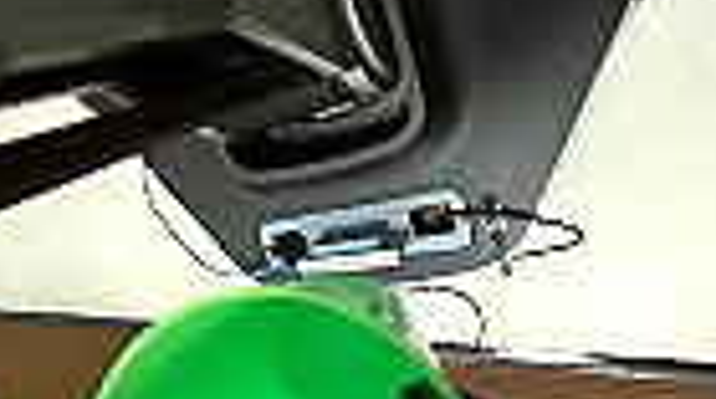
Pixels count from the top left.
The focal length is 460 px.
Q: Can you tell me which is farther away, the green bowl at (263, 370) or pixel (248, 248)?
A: pixel (248, 248)
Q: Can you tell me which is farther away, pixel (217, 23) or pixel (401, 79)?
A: pixel (401, 79)
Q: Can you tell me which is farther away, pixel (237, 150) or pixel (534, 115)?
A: pixel (237, 150)
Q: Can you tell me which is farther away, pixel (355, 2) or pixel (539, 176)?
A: pixel (539, 176)
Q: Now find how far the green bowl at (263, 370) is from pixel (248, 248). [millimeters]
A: 348 mm
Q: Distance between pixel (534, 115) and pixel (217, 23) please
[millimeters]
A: 235 mm
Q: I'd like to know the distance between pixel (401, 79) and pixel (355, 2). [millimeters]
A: 70 mm
